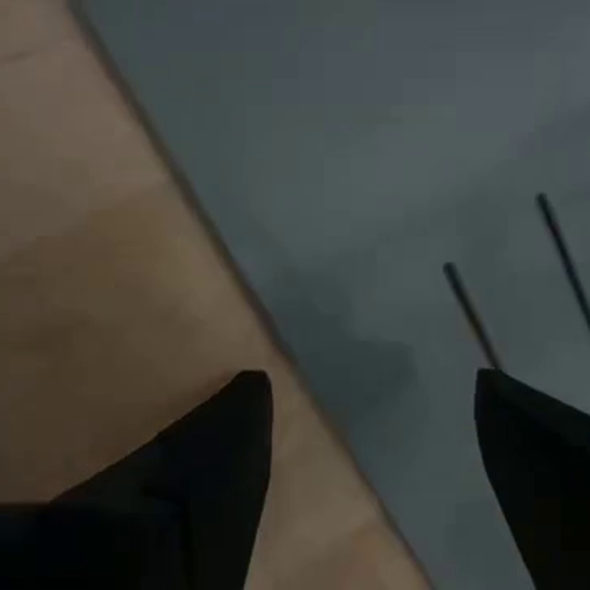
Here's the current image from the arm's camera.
Determine whether the gripper is lined up with the grey divider sheet at column 369, row 123 to a tolerance of 2 cm. (Y/N) N
Please tell me the depth of the grey divider sheet at column 369, row 123 as seen from the camera. Give it in centimetres. ~12.3 cm
